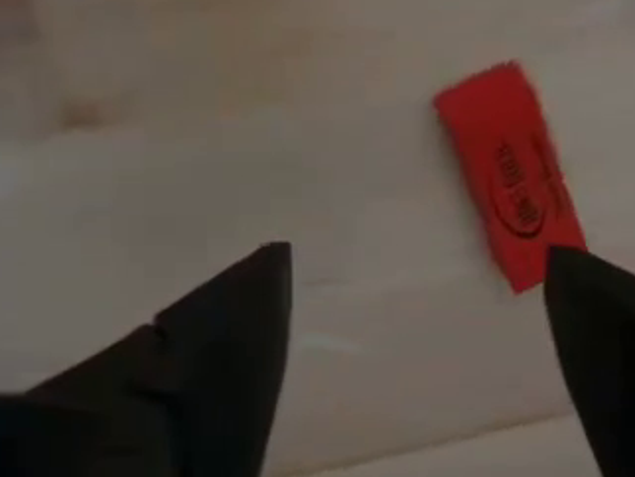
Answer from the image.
You're trying to reach the red eraser at 490,107. Move left or right? right
Forward distance along the approach axis, fingertips to the red eraser at 490,107, in cm? Number only. 4.5
